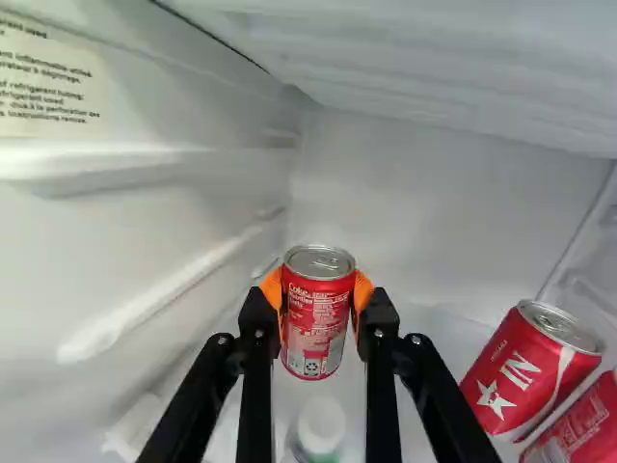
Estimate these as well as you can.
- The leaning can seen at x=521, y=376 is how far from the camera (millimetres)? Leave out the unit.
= 155
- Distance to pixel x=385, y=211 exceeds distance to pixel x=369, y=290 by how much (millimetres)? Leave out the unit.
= 170
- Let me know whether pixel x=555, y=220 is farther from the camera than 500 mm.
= no
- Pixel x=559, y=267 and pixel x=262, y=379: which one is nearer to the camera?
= pixel x=262, y=379
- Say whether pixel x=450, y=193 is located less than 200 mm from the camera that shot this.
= no
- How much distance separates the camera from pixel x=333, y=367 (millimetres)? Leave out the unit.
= 189
